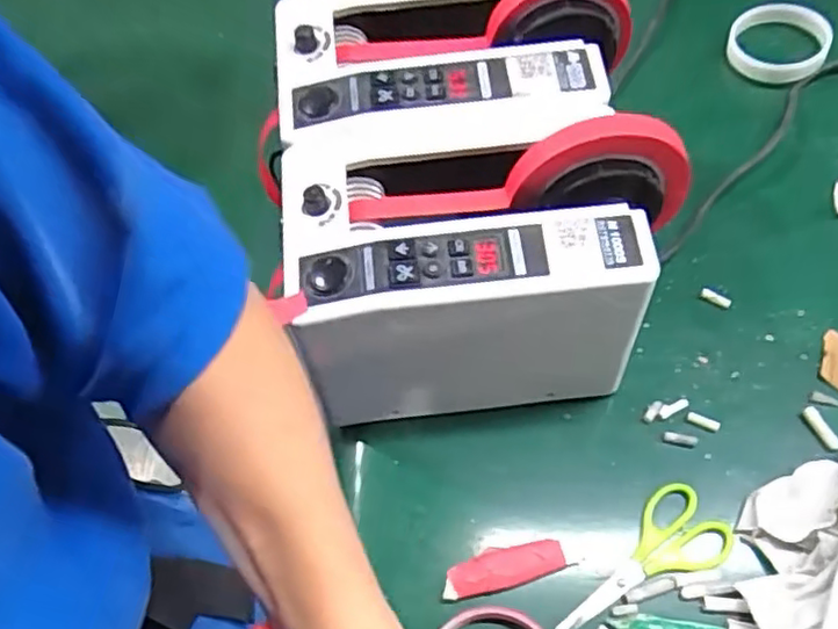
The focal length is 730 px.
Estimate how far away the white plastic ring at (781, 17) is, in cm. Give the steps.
Endpoints: (725, 42), (832, 42)
True span ≈ 9.4 cm
Apparent span = 832 - 725 = 107 px
Depth = focal length · true span / apparent span = 730 · 9.4 / 107 = 64.1 cm
